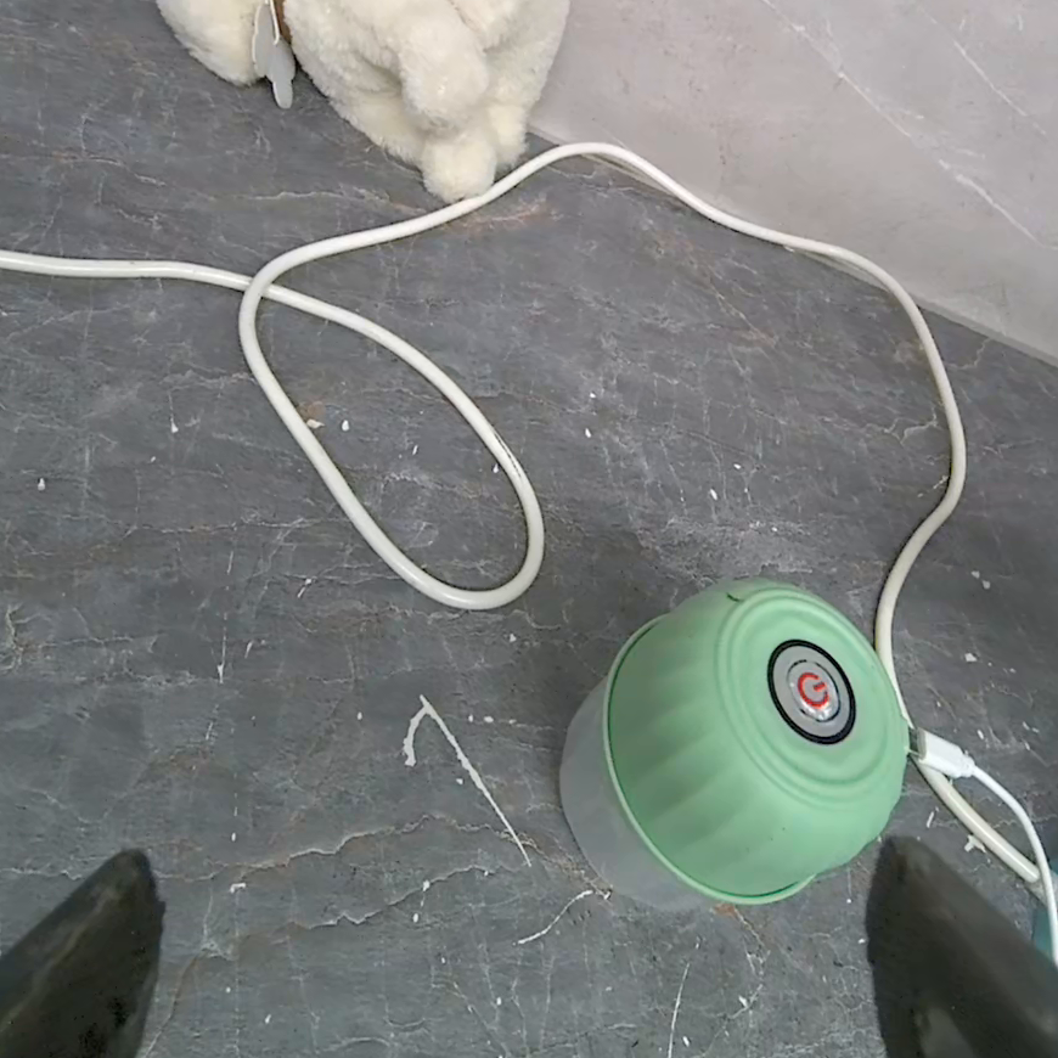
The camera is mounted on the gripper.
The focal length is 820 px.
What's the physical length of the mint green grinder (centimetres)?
approximately 11.8 cm
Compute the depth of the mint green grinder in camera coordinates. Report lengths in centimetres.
approximately 22.8 cm
